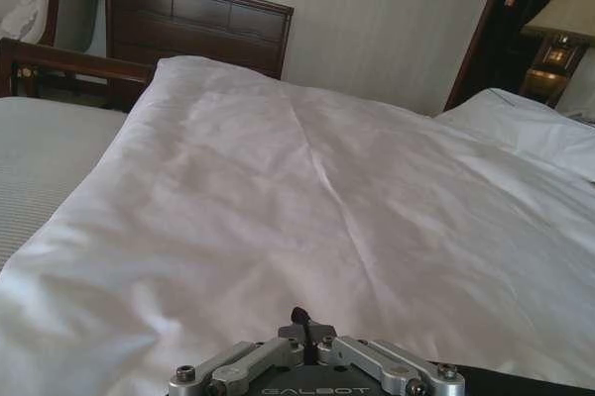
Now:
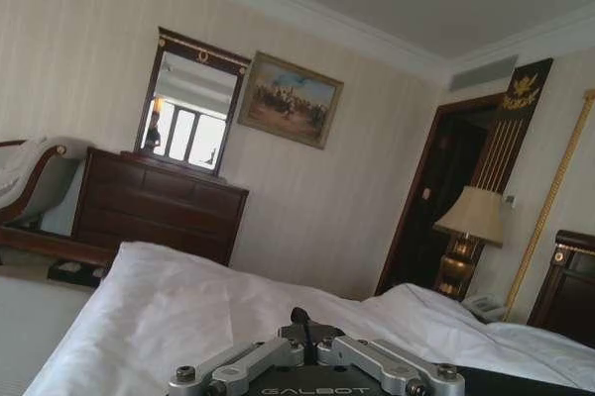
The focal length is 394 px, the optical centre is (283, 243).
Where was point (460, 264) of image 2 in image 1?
[551, 76]
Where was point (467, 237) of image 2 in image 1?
[565, 40]
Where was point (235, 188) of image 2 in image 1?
[276, 6]
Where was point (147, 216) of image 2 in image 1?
[182, 50]
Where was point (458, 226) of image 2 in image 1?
[557, 23]
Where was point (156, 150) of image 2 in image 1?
out of view
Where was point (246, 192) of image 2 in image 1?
[290, 10]
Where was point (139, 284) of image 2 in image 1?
[184, 84]
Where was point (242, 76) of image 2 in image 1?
out of view
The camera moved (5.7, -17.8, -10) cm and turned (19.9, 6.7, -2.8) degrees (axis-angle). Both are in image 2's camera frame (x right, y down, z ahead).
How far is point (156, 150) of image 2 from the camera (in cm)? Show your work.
In image 1: out of view, so can't triangulate
Estimated depth ≈ 317.2 cm
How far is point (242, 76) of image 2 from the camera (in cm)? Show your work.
In image 1: out of view, so can't triangulate
Estimated depth ≈ 318.3 cm
